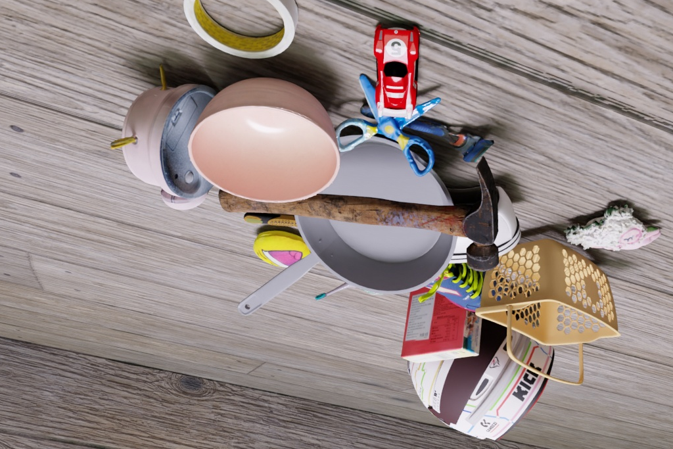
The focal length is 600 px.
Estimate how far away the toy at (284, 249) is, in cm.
96.9
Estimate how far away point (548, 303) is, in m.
0.766
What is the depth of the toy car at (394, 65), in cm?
53.7
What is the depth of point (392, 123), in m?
0.599
